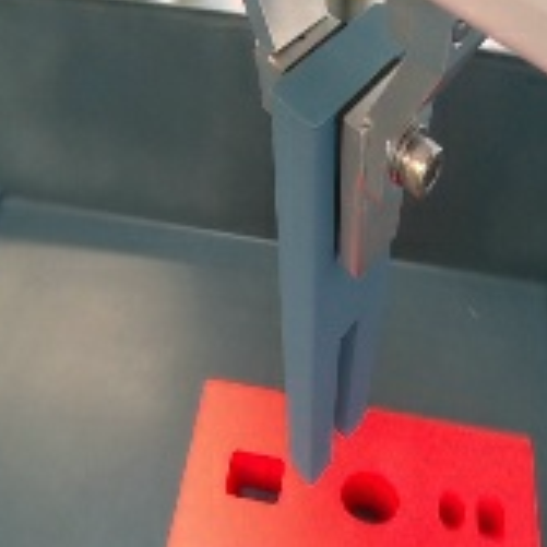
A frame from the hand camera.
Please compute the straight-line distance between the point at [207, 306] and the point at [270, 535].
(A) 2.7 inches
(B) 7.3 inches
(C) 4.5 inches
B
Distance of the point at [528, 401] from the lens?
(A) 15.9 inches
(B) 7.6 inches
A
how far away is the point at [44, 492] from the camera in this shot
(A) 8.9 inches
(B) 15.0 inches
B
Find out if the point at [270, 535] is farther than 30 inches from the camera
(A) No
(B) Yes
A
